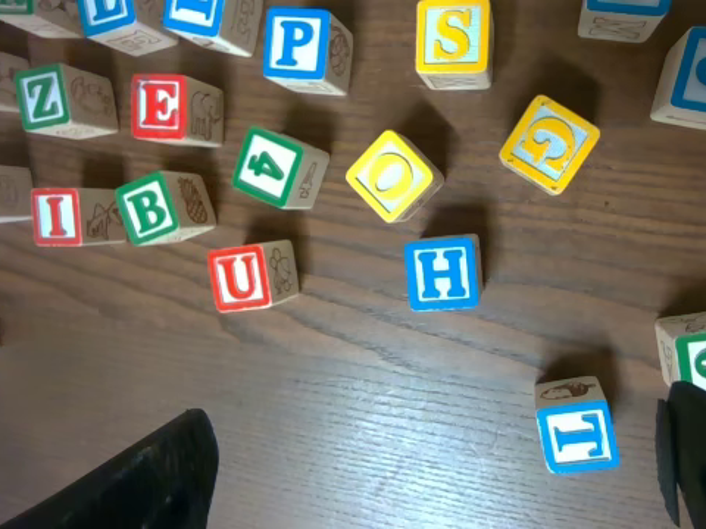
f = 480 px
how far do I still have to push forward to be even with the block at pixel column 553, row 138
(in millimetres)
It's 123 mm.

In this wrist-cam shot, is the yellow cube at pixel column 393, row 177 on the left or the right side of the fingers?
Left.

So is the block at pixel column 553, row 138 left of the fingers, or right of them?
right

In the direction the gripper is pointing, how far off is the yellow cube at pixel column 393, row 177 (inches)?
The yellow cube at pixel column 393, row 177 is 5.2 in ahead.

